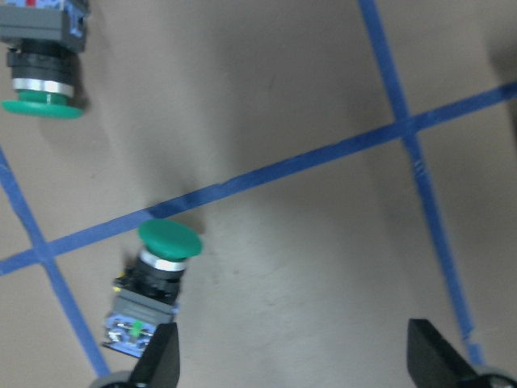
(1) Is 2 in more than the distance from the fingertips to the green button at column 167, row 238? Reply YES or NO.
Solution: NO
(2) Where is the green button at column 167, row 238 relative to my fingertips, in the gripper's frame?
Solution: 2.6 in to the left, then 1.1 in up, then 2.0 in forward
